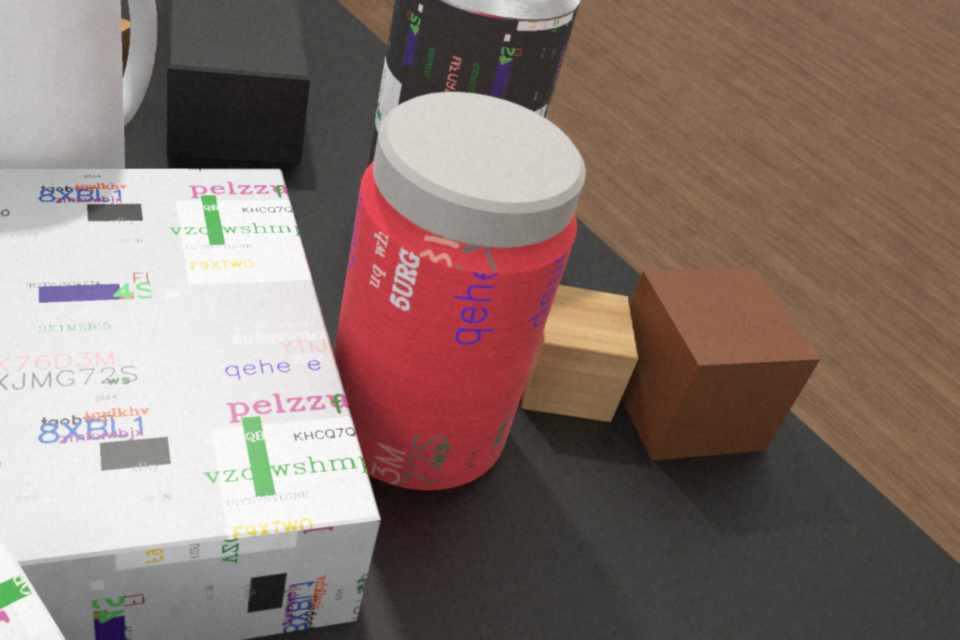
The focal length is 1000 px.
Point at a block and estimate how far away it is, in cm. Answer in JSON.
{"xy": [582, 356], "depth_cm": 34.9}
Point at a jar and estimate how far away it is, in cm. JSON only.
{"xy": [452, 282], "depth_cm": 26.5}
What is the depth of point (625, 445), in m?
0.364
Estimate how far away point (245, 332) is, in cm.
29.6
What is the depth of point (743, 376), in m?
0.341
